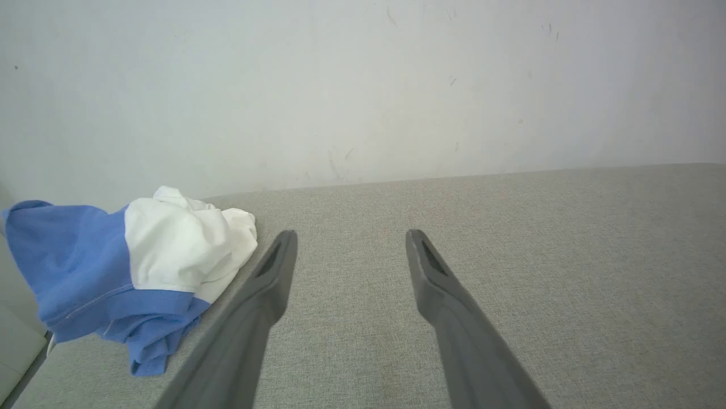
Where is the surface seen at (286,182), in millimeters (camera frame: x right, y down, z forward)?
(-160, -34, 611)

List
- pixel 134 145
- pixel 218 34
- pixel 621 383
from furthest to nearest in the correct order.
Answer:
pixel 134 145 → pixel 218 34 → pixel 621 383

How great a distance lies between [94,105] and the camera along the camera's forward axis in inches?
19.18

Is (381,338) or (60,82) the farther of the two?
(60,82)

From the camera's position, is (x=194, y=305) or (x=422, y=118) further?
(x=422, y=118)

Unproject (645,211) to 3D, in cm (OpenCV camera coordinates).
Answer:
(37.1, 1.7, 34.6)

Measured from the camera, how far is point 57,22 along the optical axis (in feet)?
1.345

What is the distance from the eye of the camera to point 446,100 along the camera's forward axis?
1.746 feet

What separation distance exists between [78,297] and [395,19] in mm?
514

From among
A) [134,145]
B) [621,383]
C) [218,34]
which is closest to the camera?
[621,383]

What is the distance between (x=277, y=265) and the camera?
8.5 cm

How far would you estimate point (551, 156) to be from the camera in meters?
0.620

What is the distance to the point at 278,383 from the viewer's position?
0.205 meters

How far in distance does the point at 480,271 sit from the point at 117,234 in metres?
0.323

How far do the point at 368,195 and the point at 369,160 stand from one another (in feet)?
0.636

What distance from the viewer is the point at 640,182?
16.39 inches

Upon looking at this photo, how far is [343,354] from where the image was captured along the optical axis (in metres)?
0.217

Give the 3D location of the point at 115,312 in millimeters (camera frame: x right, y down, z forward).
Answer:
(-181, 85, 201)

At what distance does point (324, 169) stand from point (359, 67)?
0.215 meters

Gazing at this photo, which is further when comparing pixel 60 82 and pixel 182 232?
pixel 60 82

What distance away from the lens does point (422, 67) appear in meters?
0.497

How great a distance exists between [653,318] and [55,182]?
0.969 meters

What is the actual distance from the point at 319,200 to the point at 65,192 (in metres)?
0.604
